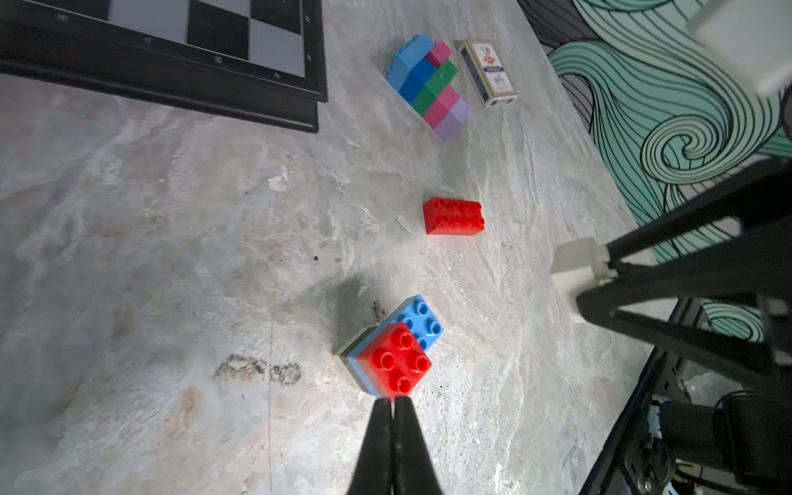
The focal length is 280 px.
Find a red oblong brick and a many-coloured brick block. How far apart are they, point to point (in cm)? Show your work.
Red oblong brick: at (455, 215), depth ~ 28.4 cm
Many-coloured brick block: at (428, 86), depth ~ 31.0 cm
Offset across the image ~ 14.1 cm
Depth offset = 31.0 - 28.4 = 2.6 cm
Total distance = sqrt(offset across the image**2 + depth offset**2) = sqrt(14.1**2 + 2.6**2) = 14.3 cm
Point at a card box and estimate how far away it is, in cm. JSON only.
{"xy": [489, 71], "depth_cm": 39.2}
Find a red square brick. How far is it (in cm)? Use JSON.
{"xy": [396, 361], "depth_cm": 17.0}
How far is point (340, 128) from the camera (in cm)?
28.1
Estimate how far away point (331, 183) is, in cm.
26.1
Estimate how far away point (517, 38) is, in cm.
49.3
